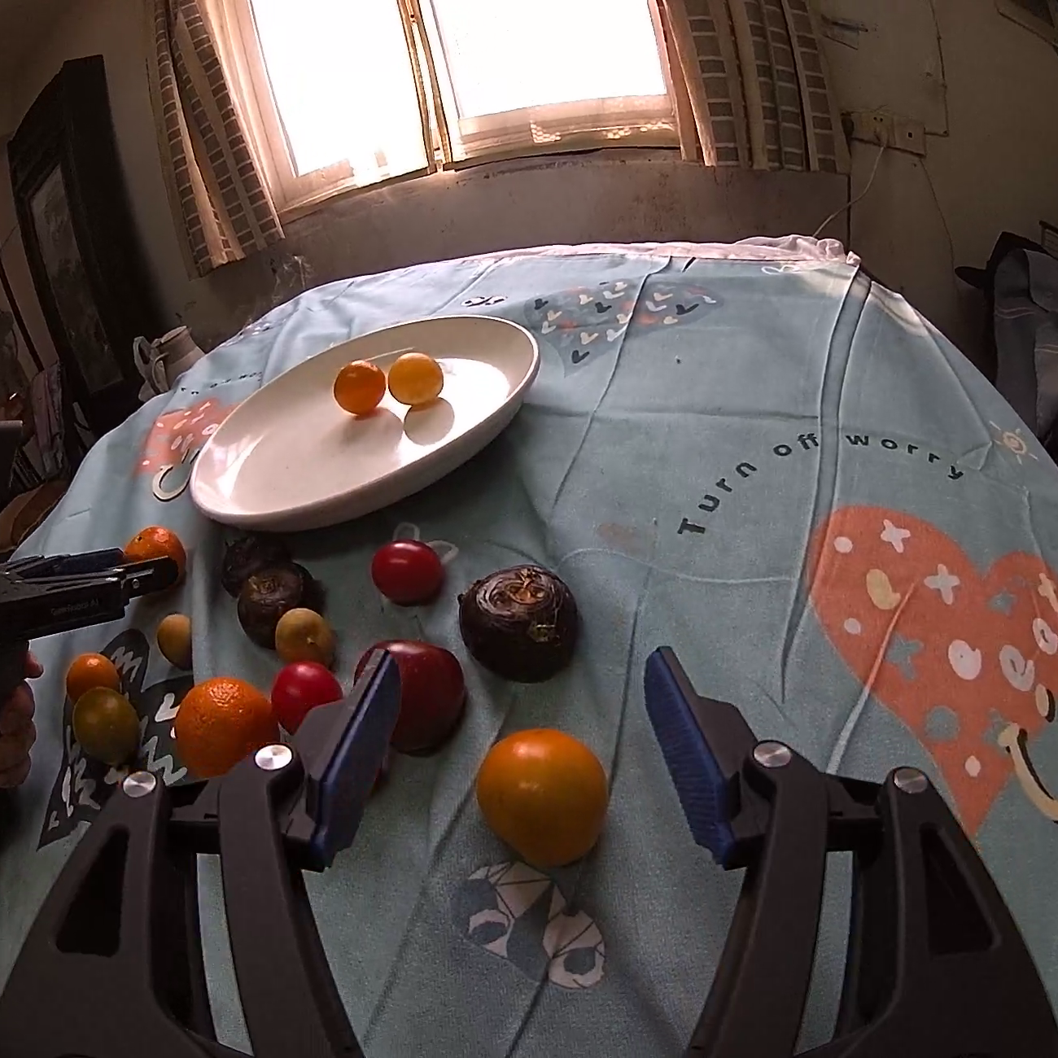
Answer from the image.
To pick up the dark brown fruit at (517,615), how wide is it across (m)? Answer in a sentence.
Side to side, the width of the dark brown fruit at (517,615) is about 0.043 meters.
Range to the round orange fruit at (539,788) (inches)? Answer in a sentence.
From the lens, the round orange fruit at (539,788) is about 4.8 inches away.
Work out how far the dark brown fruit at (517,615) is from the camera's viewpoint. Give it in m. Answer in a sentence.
The distance between the lens and the dark brown fruit at (517,615) is 0.176 meters.
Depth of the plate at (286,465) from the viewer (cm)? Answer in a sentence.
The range from the camera to the plate at (286,465) is 32.1 centimeters.
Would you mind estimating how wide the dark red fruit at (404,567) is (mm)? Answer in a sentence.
Edge to edge, the dark red fruit at (404,567) spans 32 millimeters.
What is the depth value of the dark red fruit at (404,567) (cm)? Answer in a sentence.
From the lens, the dark red fruit at (404,567) is about 20.9 centimeters away.
